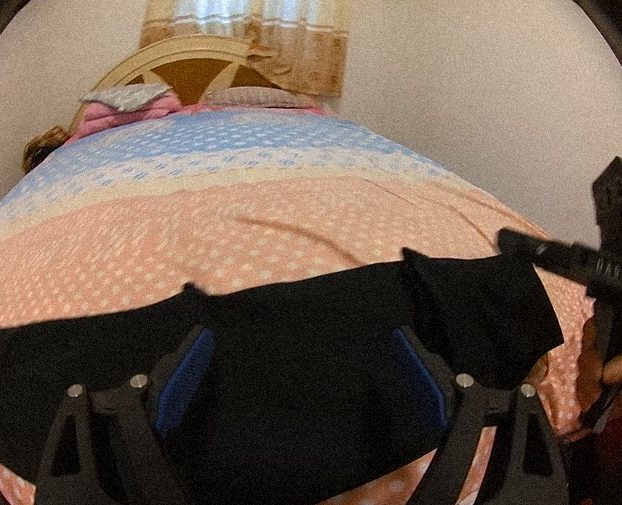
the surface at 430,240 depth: 10.7 inches
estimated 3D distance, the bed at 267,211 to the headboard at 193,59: 63.8 inches
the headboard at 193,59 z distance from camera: 44.1 inches
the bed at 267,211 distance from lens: 11.6 inches
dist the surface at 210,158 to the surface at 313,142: 11.8 inches
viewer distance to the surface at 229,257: 8.6 inches
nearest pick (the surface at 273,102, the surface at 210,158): the surface at 210,158
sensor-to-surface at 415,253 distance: 8.7 inches
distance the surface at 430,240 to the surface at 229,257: 8.7 inches
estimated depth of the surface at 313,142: 25.5 inches
